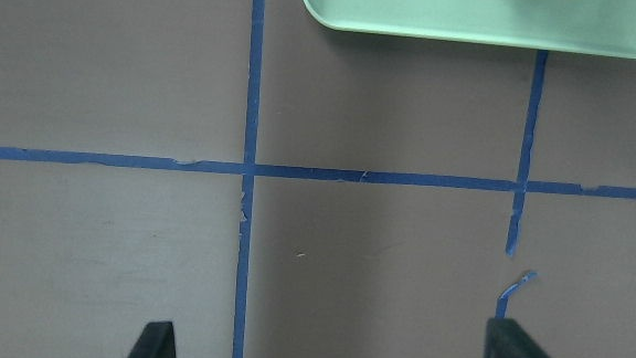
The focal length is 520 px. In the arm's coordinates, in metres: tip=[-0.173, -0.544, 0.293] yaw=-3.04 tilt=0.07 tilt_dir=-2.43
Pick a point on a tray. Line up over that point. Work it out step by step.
Tray: at (459, 0)
Going straight down, the gripper lands at: (293, 198)
Offset right in the picture ~ 0.137 m
Offset up in the picture ~ 0.159 m
Picture right, in the arm's axes = (cos(yaw), sin(yaw)) = (cos(-3.04), sin(-3.04)) = (-0.995, -0.101)
Picture up, in the arm's axes = (-sin(yaw), cos(yaw)) = (0.101, -0.995)
Move = offset right * picture right + offset up * picture up = 0.137 * (-0.995, -0.101) + 0.159 * (0.101, -0.995) = (-0.120, -0.172) m
Target = tip + move = (-0.173, -0.544) + (-0.120, -0.172) = (-0.293, -0.716) m
Length of the move = sqrt((-0.120)**2 + (-0.172)**2) = 0.210 m
Lined up to begin with (within 0.02 m)? 0.210 >= 0.02, so no
